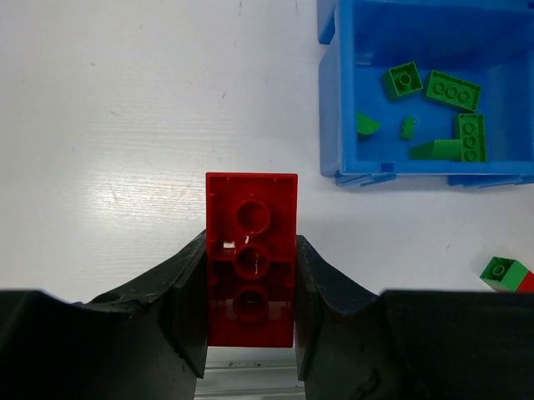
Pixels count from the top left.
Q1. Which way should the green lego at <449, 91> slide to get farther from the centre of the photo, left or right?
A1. right

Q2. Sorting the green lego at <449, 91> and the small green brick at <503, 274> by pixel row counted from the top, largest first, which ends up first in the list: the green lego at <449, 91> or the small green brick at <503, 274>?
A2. the small green brick

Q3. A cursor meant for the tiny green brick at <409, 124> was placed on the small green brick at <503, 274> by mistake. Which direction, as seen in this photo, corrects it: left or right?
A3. left

